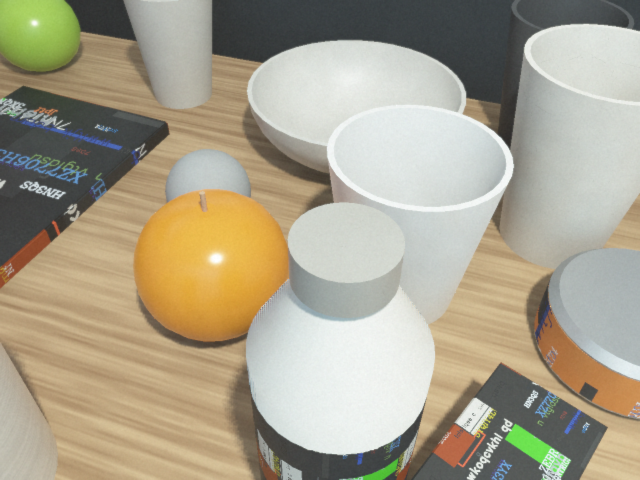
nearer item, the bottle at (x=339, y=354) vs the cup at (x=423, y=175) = bottle
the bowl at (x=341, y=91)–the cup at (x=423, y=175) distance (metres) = 0.17
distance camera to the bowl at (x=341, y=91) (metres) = 0.46
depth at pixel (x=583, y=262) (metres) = 0.30
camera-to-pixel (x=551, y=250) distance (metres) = 0.33
